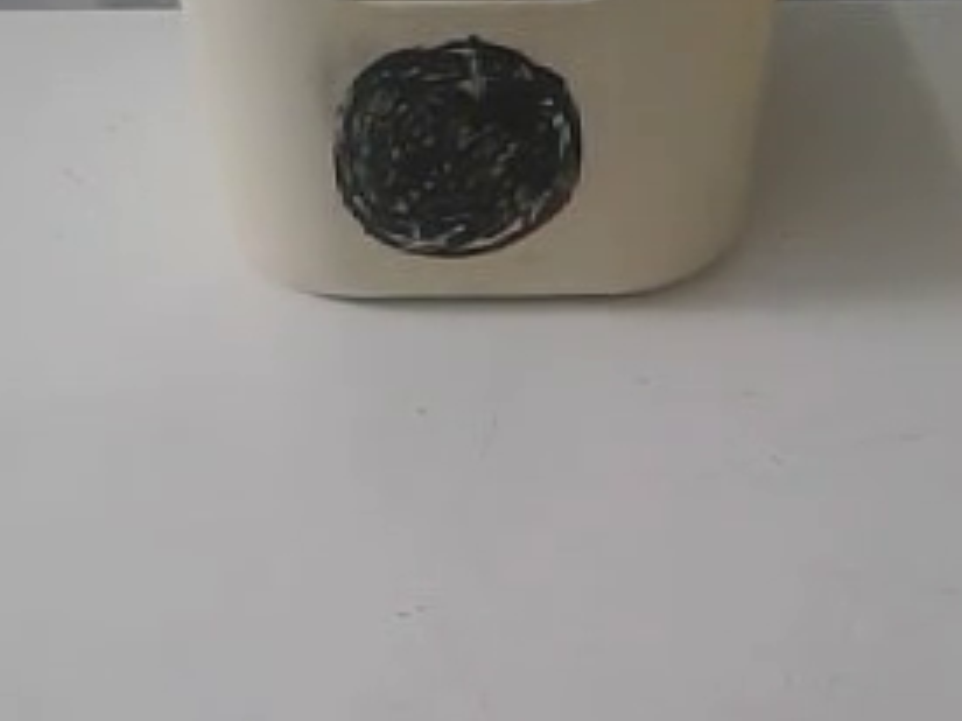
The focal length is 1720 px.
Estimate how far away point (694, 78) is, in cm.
45.6
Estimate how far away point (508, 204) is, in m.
0.47
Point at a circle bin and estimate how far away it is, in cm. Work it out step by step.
Location: (470, 141)
Edges: (190, 35), (767, 35)
Span in the image = 767 - 190 = 577 px
Real span ≈ 15.4 cm
Distance from the camera = focal length · real span / span in the image = 1720 · 15.4 / 577 = 45.9 cm
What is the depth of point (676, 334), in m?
0.49
